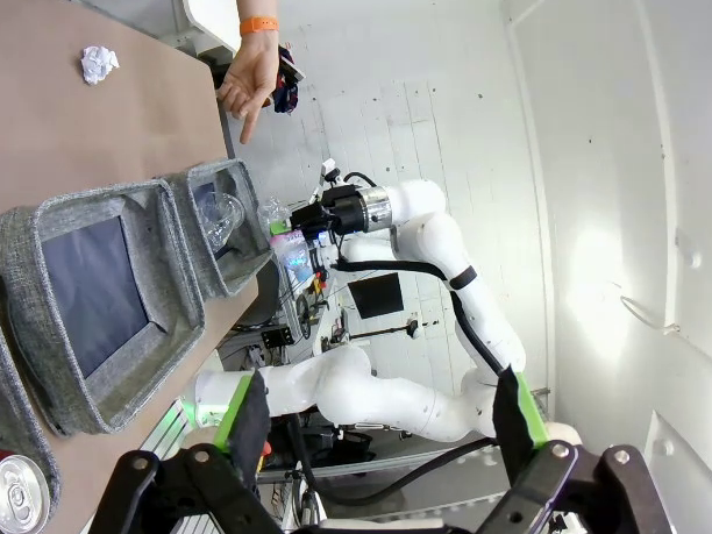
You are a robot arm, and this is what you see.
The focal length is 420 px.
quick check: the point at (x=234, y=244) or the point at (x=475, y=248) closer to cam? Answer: point at (x=234, y=244)
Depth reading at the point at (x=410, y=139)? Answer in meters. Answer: 3.27
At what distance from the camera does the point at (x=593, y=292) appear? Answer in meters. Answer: 2.63
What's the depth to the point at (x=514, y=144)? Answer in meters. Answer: 3.20
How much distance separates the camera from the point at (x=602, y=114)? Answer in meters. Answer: 2.08
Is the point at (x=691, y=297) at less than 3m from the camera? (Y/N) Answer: Y
